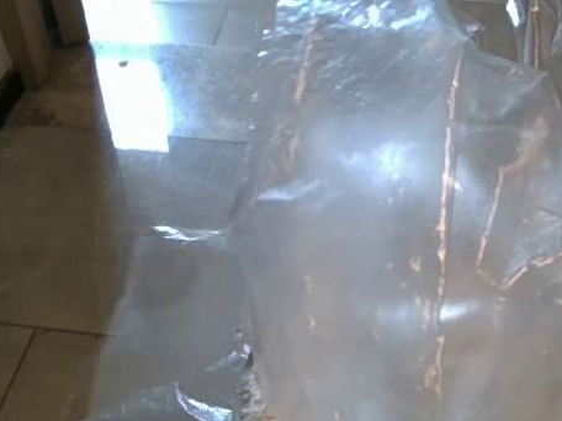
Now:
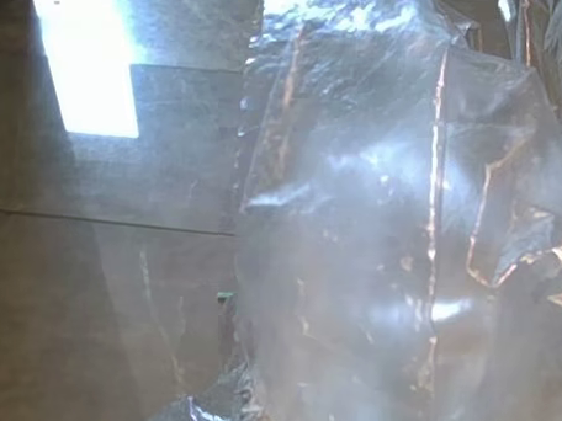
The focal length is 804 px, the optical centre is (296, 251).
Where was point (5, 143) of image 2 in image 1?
[83, 244]
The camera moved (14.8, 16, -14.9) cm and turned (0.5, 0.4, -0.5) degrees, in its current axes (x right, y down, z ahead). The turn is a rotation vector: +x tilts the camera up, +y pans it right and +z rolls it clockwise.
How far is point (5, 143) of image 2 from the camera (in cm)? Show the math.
In image 1: (83, 244)
Lens distortion: small
Without the rotation = (83, 244) rotated by (-0.5, -0.4, 0.5) degrees = (77, 249)
Disparity in y = 249 - 143 = 106 px
Pixels from centre = 249 - 251 = -2 px
Depth = (focal length · move down - pixels from centre · move ahead) / disparity = (804 · 16 - (-2) · (-14.9)) / 106 = (12864 - 29.8) / 106 = 12834.2 / 106 = 121.1 cm
